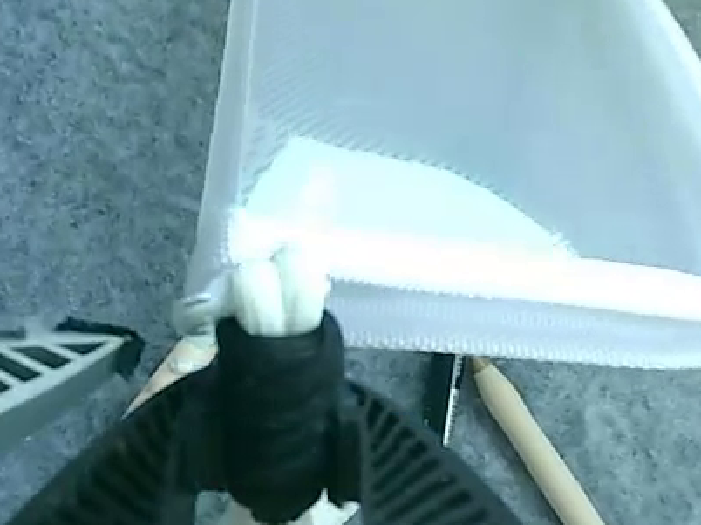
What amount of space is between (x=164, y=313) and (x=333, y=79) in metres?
0.095

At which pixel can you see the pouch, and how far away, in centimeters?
(476,122), 25.8 centimeters

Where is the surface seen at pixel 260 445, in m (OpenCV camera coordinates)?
(-0.013, 0.027, 0.114)

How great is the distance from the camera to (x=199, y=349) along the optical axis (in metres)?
0.244

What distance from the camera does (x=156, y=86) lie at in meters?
0.269

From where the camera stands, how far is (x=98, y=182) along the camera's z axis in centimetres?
26.2

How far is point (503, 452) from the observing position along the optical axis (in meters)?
0.261

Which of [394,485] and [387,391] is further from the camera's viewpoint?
[387,391]

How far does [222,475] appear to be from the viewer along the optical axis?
0.385ft

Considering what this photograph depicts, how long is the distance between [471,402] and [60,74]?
17.9cm

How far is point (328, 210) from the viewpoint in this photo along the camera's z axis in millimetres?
253

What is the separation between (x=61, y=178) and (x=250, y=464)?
0.583 ft

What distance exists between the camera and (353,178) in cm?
25.7

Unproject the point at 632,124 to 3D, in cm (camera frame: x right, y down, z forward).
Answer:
(9.7, -4.8, 27.5)

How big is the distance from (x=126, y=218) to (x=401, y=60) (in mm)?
106

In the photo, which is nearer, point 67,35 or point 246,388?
point 246,388

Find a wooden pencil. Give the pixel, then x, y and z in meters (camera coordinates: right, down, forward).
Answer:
(564, 496), at (0.067, 0.073, 0.252)

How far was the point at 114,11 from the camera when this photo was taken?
27.2cm
